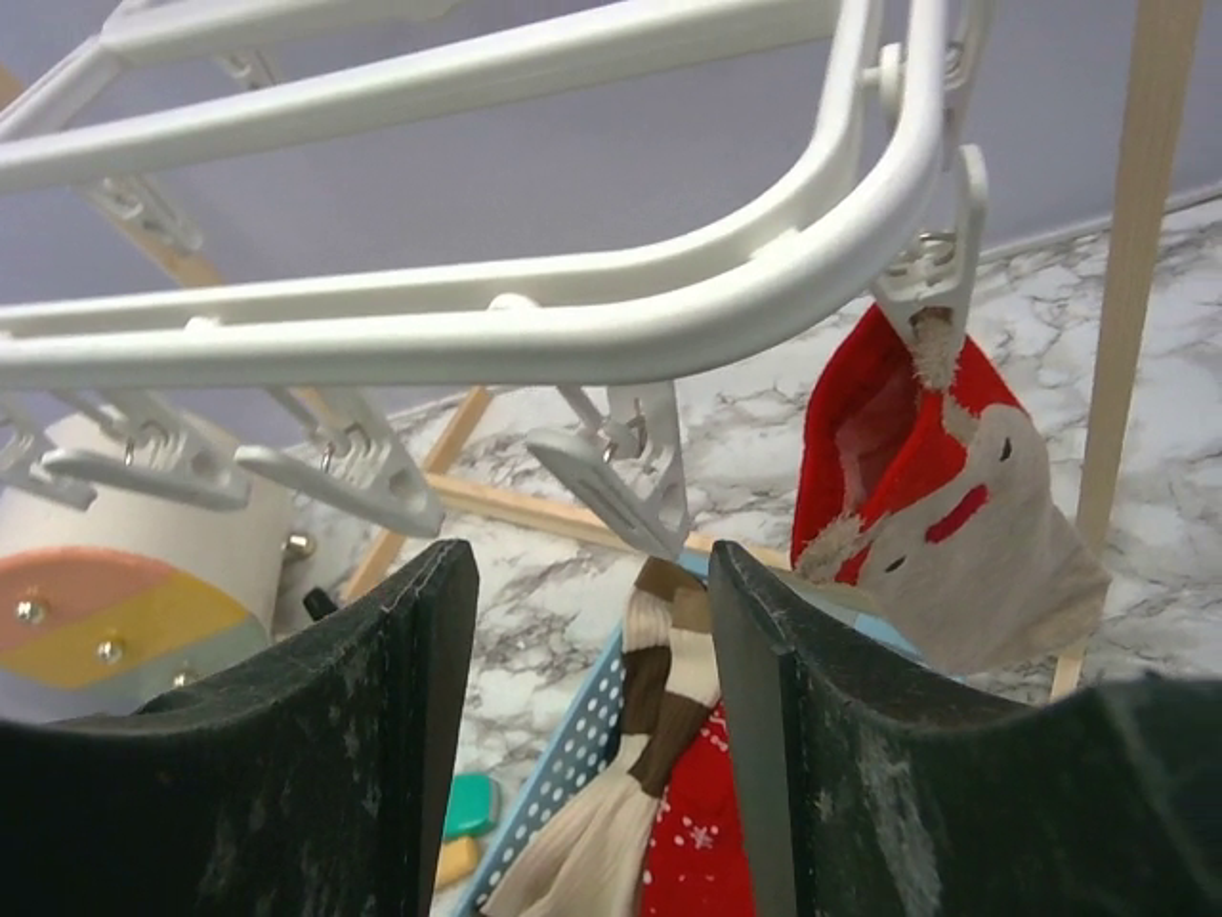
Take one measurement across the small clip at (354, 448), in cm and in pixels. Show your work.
True size ≈ 2.3 cm
Endpoints: (332, 504), (371, 409)
Size in pixels = √((371 − 332)² + (504 − 409)²) = 103 px
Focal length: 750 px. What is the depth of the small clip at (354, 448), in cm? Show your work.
Distance from the camera = focal length × true size ÷ size in pixels = 750 × 2.3 ÷ 103 = 16.7 cm
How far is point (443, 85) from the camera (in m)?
0.18
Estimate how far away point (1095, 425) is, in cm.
27.5
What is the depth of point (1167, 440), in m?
0.51
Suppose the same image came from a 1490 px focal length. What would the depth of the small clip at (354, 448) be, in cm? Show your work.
Distance from the camera = focal length × true size ÷ size in pixels = 1490 × 2.3 ÷ 103 = 33.3 cm
